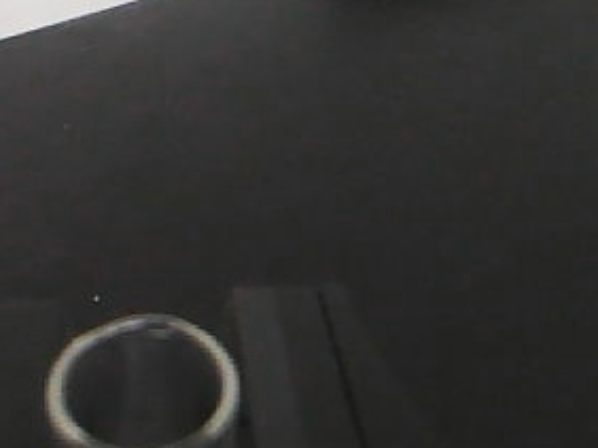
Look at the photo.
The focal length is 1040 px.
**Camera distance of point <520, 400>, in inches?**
19 in

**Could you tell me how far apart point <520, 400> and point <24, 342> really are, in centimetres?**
40 cm

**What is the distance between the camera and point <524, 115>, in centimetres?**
65 cm

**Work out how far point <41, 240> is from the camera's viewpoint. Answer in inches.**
22 in

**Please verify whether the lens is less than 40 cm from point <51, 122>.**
No

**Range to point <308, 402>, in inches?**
4 in

